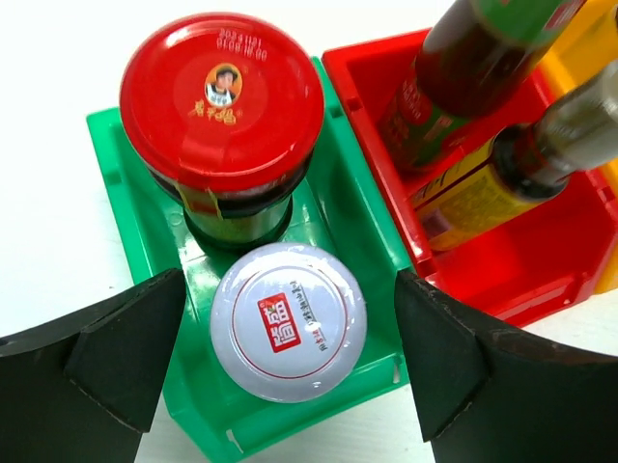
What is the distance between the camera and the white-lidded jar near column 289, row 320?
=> 146 mm
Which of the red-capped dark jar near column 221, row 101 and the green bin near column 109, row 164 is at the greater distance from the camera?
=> the green bin
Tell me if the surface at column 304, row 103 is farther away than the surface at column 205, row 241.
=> no
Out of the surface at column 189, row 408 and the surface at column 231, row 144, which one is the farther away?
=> the surface at column 189, row 408
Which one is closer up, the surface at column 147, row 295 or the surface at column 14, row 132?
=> the surface at column 147, row 295
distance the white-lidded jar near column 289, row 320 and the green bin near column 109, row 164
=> 108 mm
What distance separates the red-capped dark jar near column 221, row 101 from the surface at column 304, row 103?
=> 27 mm
